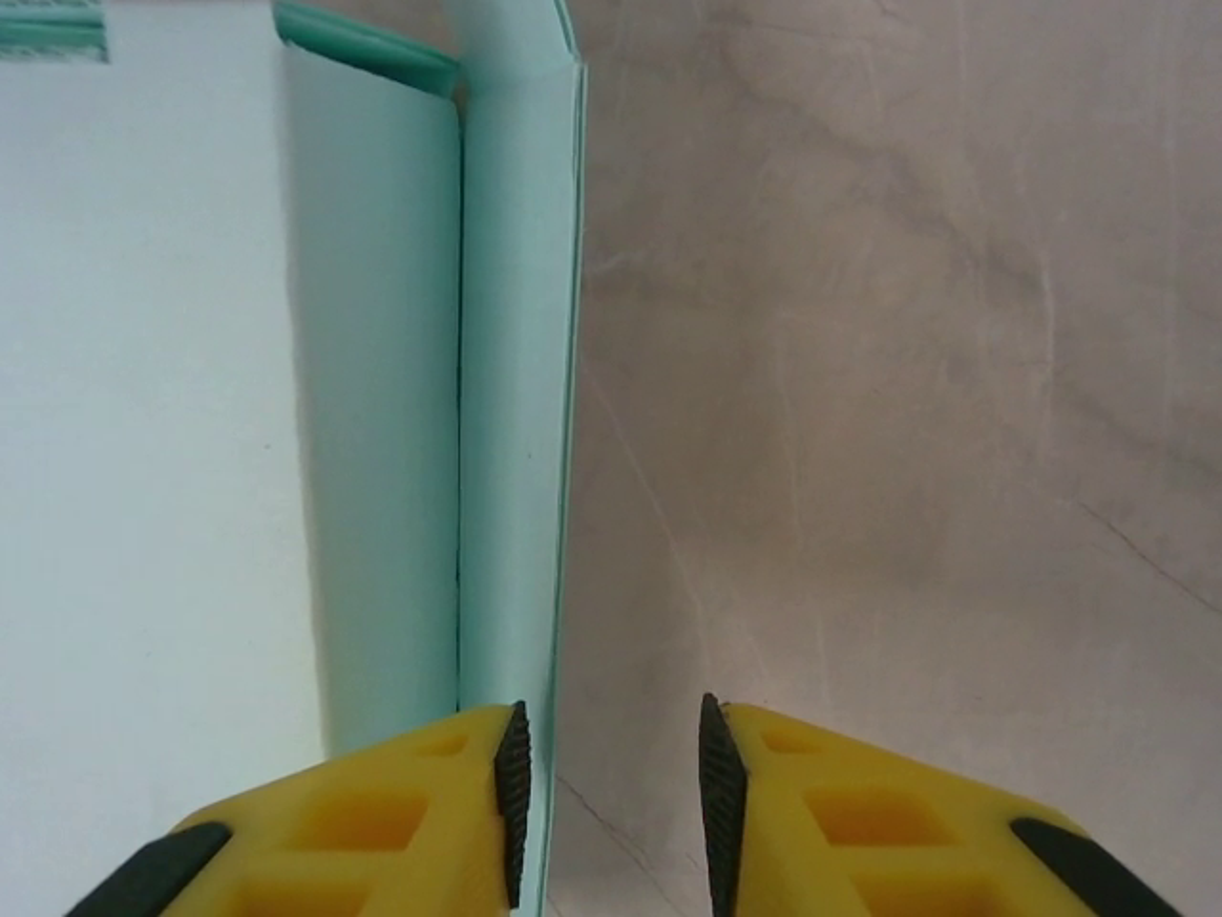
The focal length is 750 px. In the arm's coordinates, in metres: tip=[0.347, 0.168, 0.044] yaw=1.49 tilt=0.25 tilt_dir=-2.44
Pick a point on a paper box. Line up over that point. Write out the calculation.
Paper box: pixel (291, 268)
Where the gripper would land: (647, 618)
Gap right in the image ~ -0.031 m
Gap up in the image ~ 0.058 m
Image right, in the arm's axes = (cos(yaw), sin(yaw)) = (cos(1.49), sin(1.49)) = (0.081, 0.997)
Image up, in the arm's axes = (-sin(yaw), cos(yaw)) = (-0.997, 0.081)
Move = gap right * image right + gap up * image up = -0.031 * (0.081, 0.997) + 0.058 * (-0.997, 0.081) = (-0.060, -0.026) m
Goal = tip + move = (0.347, 0.168) + (-0.060, -0.026) = (0.287, 0.142) m
Distance to move = sqrt((-0.060)**2 + (-0.026)**2) = 0.065 m
Lined up to begin with (within 0.02 m)? 0.065 >= 0.02, so no
